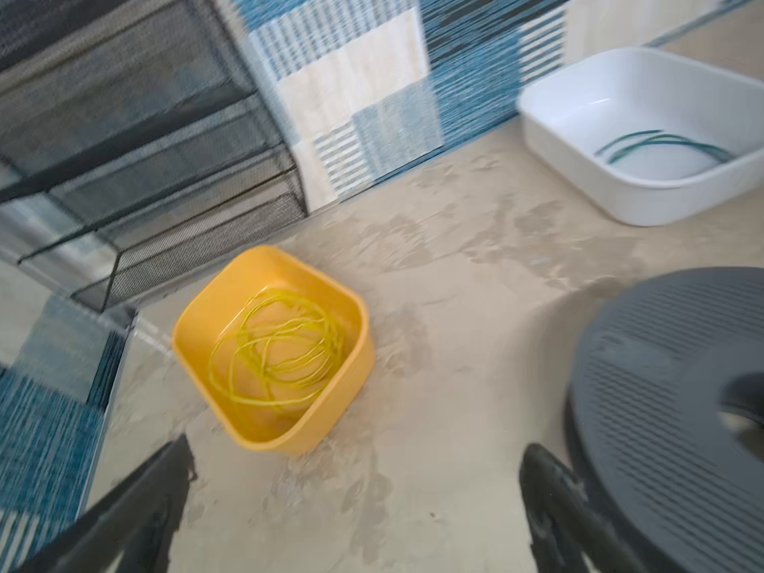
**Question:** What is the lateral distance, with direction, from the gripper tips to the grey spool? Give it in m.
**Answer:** right: 0.24 meters

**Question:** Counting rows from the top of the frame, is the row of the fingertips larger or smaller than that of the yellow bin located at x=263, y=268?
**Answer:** larger

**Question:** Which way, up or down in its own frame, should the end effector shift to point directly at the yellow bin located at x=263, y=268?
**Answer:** down

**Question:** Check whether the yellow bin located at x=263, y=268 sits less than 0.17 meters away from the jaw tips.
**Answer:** no

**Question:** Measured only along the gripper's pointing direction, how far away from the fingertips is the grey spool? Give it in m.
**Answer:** ~0.10 meters

